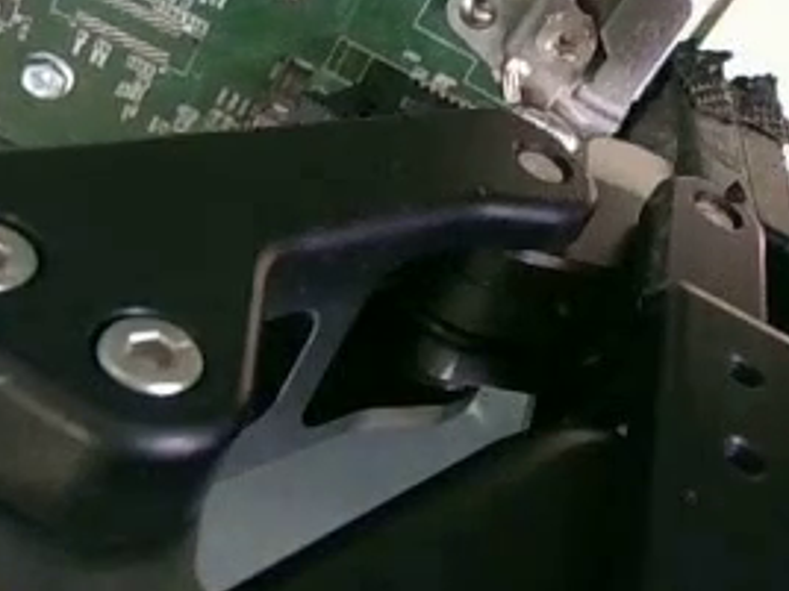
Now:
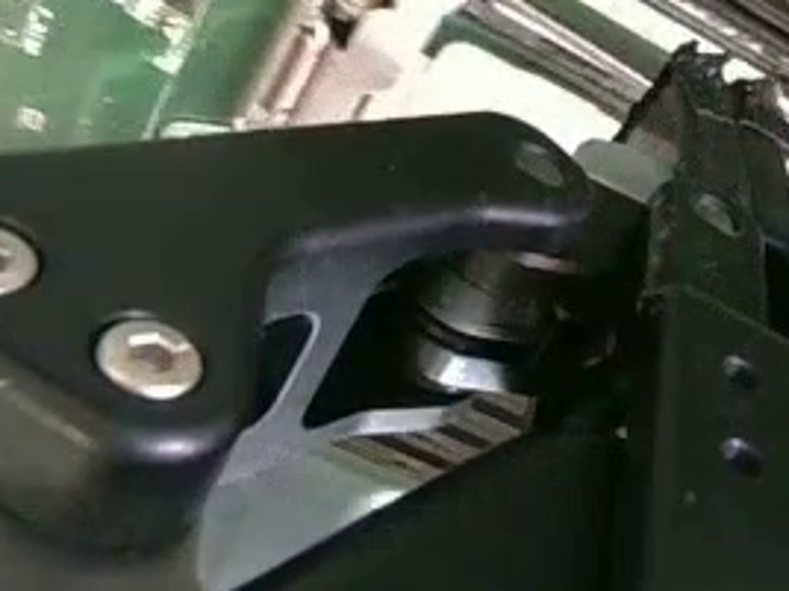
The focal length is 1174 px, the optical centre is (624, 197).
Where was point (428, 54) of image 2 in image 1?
out of view
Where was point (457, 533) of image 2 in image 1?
on the gripper
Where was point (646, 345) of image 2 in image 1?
on the gripper
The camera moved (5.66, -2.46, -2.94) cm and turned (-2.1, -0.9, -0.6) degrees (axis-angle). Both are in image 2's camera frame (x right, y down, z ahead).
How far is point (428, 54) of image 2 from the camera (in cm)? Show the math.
Same point in image 1: out of view, so can't triangulate
Depth by eye: about 18.1 cm
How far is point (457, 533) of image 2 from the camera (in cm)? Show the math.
Same point in image 1: it moves with the camera, so can't triangulate
Depth by eye: about 7.3 cm
